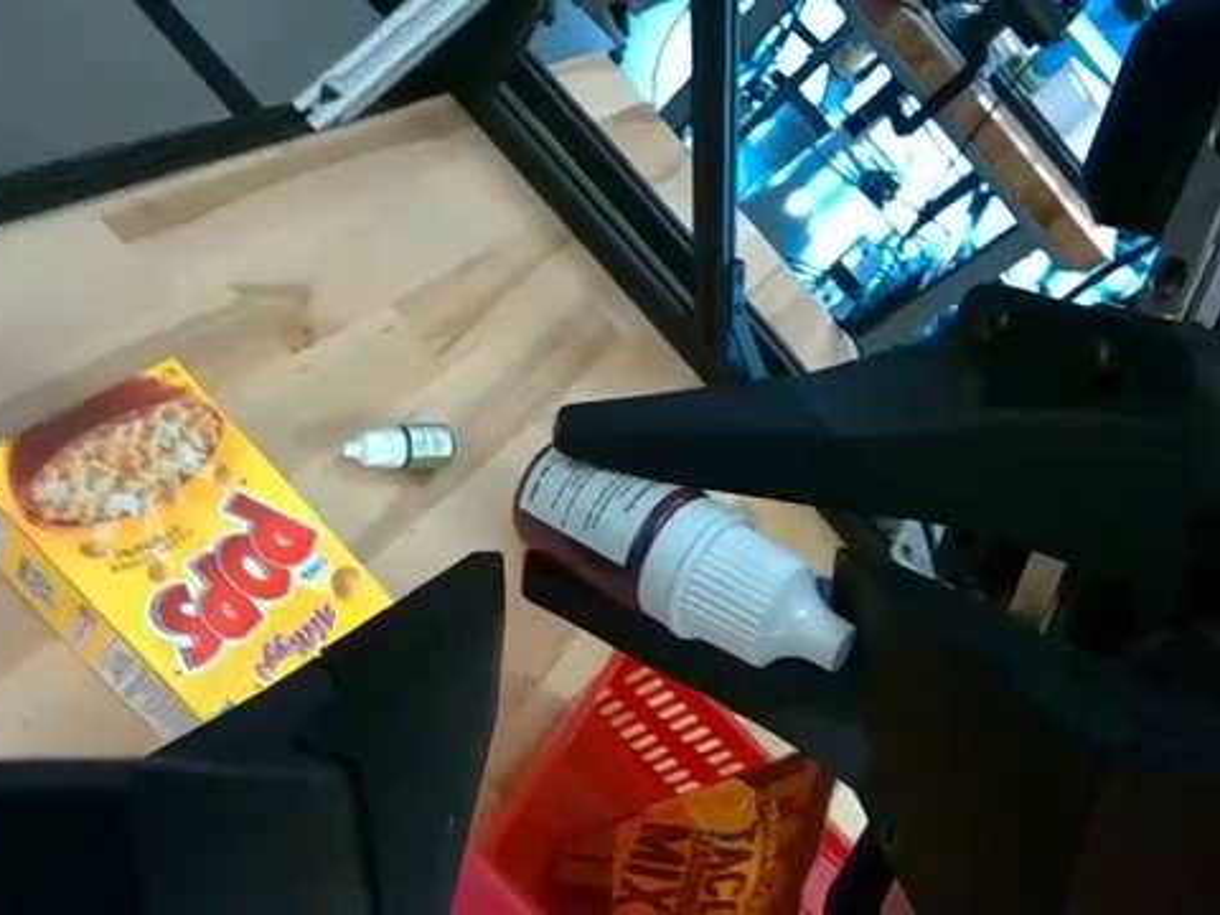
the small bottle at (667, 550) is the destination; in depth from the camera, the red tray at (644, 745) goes closer
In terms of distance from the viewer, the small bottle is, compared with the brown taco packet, closer.
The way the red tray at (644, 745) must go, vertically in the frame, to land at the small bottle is up.
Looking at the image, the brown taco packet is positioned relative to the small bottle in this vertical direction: down.
